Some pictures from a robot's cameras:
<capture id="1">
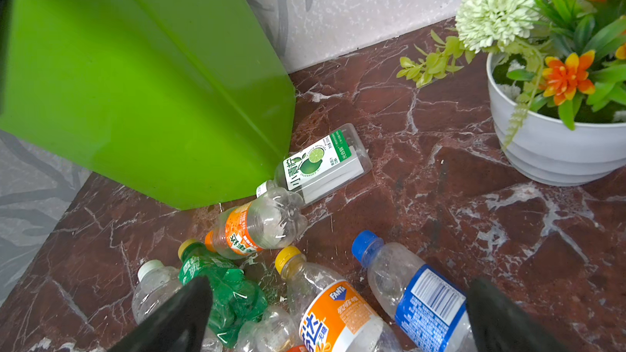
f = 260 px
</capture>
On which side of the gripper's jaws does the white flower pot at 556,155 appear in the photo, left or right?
right
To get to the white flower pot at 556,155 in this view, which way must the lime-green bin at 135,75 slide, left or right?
right
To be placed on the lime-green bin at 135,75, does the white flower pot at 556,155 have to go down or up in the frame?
up
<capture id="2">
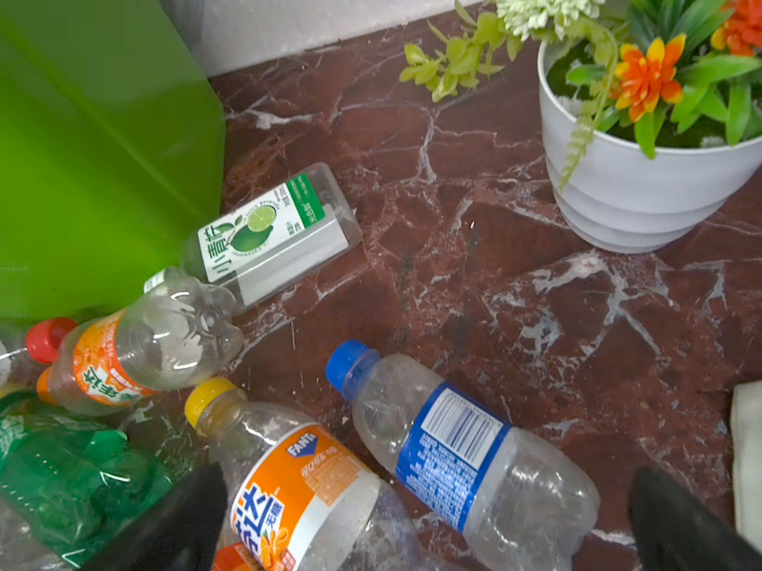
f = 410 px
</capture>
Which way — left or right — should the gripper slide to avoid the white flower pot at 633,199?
left
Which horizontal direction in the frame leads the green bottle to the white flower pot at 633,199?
right
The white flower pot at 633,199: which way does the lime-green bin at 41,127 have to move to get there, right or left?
right
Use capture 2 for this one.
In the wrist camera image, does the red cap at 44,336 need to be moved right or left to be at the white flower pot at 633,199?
right
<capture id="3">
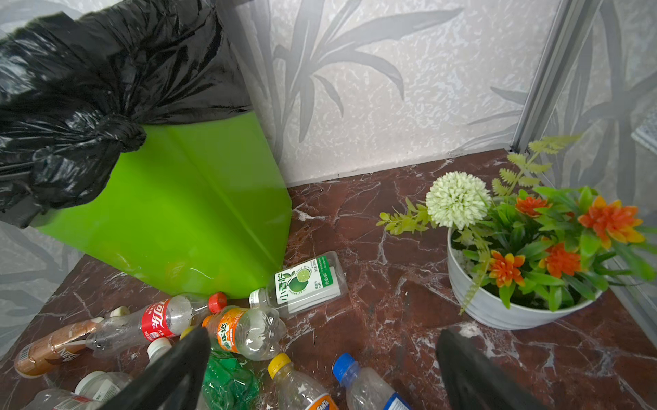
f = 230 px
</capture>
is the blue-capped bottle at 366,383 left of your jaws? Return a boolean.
False
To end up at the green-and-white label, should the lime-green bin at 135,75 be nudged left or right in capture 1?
right
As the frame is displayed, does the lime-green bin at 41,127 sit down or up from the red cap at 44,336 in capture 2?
up
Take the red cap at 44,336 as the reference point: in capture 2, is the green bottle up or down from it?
down
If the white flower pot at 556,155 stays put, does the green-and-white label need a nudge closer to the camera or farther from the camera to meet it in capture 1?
closer
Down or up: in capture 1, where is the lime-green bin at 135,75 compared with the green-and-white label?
up
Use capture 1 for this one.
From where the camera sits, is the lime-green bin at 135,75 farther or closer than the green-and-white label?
closer
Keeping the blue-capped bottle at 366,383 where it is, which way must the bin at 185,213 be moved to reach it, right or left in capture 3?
right
